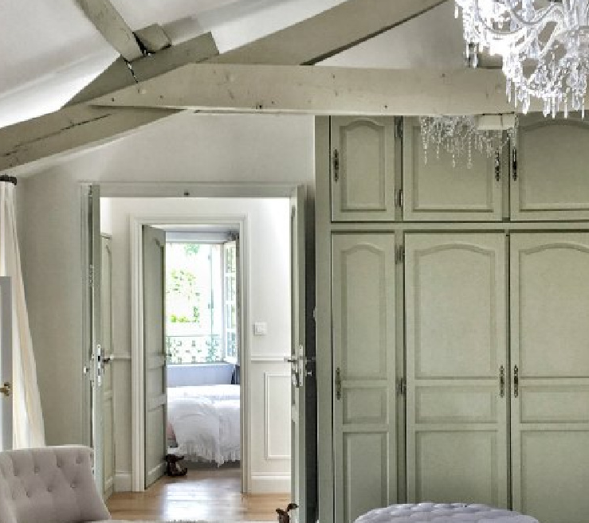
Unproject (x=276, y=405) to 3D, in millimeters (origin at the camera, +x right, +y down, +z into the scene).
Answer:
(-126, 1039, 6431)

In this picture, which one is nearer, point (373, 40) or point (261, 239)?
point (373, 40)

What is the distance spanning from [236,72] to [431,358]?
6.67ft

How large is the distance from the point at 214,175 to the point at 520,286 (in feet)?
6.77

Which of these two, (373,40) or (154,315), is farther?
(154,315)

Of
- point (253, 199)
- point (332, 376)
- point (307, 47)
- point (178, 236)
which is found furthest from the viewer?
point (178, 236)

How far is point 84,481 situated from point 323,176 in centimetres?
205

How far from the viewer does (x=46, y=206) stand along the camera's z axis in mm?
5797

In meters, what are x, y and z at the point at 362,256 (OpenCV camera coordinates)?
(0.38, -0.03, 4.99)

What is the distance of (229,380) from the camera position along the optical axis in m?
9.25

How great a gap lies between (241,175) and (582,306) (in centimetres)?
226

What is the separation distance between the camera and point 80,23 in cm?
360

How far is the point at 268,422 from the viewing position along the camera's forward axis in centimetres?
642

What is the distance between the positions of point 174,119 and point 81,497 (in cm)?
261

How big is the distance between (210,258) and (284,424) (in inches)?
138

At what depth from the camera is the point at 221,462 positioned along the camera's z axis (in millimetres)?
7409

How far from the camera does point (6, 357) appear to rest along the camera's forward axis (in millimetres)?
4608

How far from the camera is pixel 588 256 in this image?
499cm

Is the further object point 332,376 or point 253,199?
point 253,199

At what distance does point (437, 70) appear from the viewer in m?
3.93

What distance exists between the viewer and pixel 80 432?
5694mm

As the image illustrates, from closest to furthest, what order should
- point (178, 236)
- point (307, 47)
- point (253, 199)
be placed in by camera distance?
point (307, 47) → point (253, 199) → point (178, 236)

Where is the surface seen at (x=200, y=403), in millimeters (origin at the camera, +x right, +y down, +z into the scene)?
(-794, 1198, 7543)
